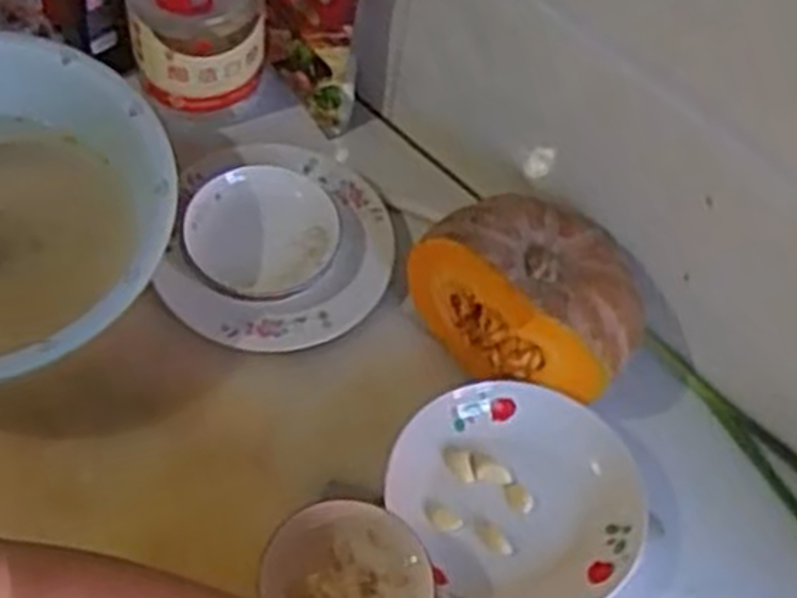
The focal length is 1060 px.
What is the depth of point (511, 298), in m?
0.778
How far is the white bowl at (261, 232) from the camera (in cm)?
84.9
